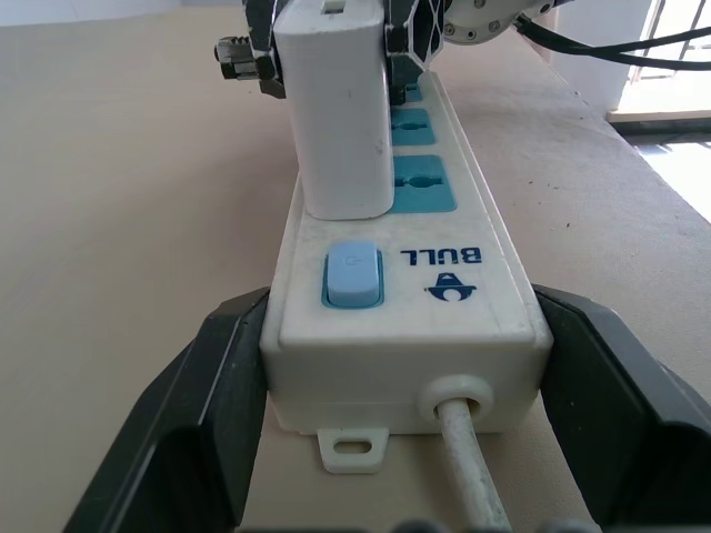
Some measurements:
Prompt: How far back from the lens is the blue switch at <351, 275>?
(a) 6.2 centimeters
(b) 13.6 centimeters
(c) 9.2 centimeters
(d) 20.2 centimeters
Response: c

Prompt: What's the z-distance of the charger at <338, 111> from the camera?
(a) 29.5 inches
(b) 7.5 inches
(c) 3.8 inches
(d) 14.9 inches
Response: c

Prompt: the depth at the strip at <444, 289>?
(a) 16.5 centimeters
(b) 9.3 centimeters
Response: b

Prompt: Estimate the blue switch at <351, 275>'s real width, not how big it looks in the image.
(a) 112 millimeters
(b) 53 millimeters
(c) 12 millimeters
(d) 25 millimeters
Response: c

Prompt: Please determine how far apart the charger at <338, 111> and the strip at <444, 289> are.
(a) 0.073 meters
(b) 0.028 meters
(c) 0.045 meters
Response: c

